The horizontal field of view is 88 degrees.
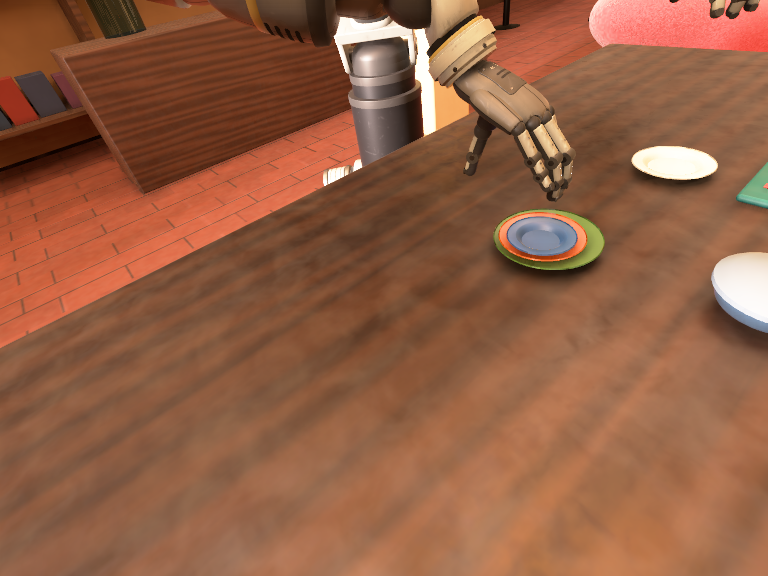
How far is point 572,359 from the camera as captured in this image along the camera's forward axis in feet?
1.14

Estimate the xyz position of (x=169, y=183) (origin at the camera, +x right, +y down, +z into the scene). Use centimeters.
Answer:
(-143.8, -70.1, 265.2)

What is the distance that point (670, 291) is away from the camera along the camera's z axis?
39.1 centimetres

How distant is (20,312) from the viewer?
70.81 inches

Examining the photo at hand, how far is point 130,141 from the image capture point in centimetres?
240.5

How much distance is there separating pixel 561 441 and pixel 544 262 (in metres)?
0.20

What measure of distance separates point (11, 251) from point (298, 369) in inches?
109.29

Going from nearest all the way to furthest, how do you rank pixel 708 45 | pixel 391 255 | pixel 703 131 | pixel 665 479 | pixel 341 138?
pixel 665 479, pixel 391 255, pixel 703 131, pixel 708 45, pixel 341 138

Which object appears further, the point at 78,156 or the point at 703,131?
the point at 78,156

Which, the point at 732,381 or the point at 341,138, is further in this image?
the point at 341,138

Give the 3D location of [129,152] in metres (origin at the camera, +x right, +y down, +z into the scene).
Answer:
(-1.561, -0.831, 2.426)

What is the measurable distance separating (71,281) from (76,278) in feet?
0.08

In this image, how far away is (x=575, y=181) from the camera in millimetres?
566

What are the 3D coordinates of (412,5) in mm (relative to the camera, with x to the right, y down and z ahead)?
(24, -240, 336)

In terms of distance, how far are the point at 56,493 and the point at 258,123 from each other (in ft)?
9.66

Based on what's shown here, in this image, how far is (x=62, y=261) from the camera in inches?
82.16

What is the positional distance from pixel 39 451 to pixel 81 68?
101.11 inches

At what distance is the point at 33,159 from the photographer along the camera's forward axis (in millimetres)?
3429

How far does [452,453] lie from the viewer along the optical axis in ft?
0.99

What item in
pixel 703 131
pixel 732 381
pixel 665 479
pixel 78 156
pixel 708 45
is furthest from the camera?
pixel 78 156

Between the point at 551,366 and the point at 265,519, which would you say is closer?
the point at 265,519

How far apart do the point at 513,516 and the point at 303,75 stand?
3.23 metres

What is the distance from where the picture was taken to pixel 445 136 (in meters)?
0.75
